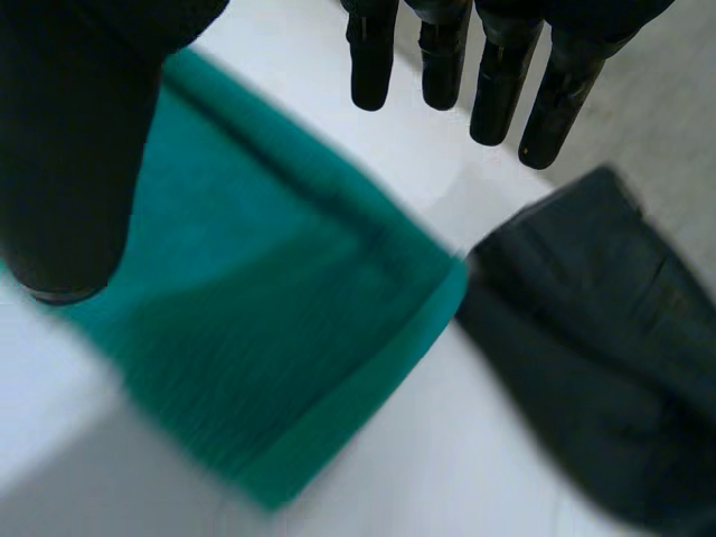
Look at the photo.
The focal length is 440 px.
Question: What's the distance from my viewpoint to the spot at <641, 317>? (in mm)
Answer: Around 291 mm.

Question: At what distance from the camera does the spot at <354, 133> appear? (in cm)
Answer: Around 38.8 cm.

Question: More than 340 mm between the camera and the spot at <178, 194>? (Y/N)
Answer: N.

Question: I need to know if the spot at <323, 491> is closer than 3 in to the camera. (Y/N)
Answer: N.

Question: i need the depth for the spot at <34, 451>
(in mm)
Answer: Around 136 mm.

